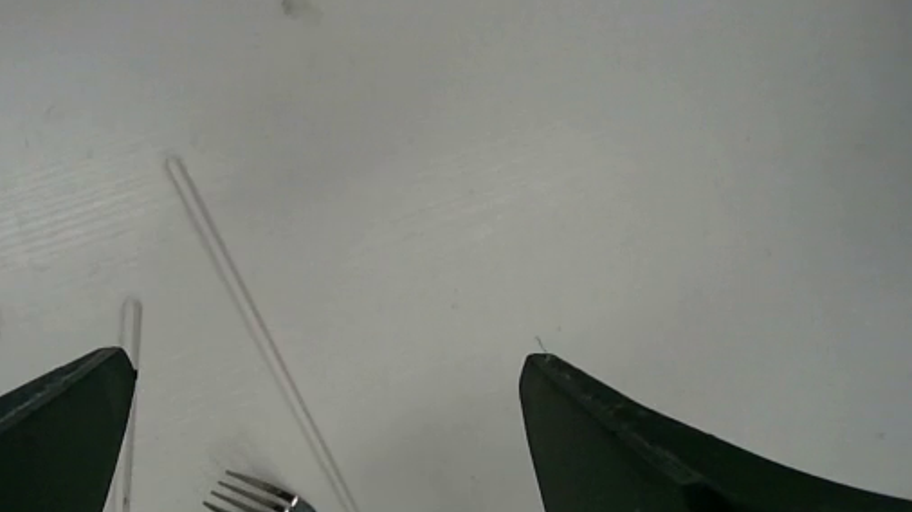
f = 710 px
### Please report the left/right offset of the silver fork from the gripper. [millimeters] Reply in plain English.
Measured sideways from the fingers, the position of the silver fork is 43 millimeters to the left.

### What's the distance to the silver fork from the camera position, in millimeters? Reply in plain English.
Looking through the camera, the silver fork is about 354 millimeters away.

